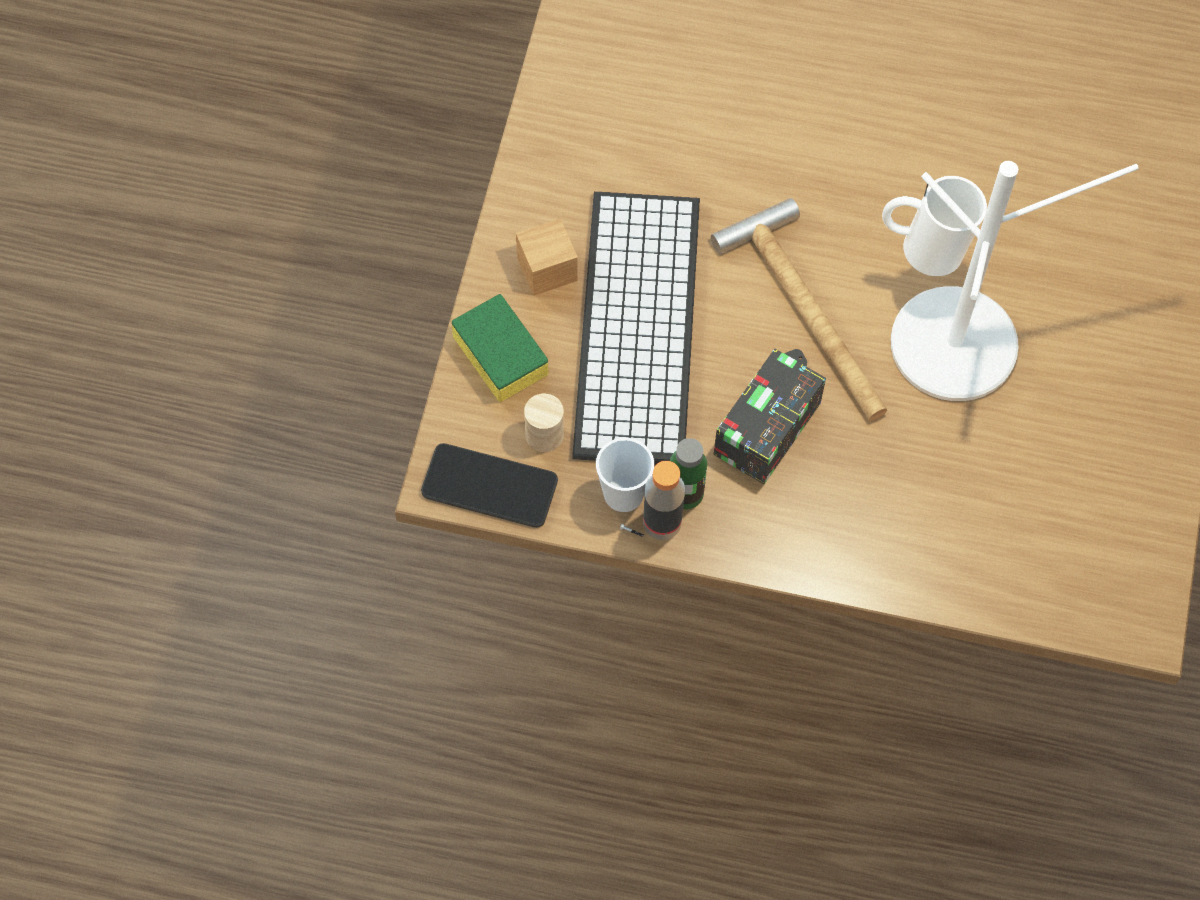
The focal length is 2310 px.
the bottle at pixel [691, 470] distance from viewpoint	8.5 ft
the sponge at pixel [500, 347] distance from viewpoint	8.9 ft
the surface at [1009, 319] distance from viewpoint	9.0 ft
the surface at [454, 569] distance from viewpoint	11.6 ft
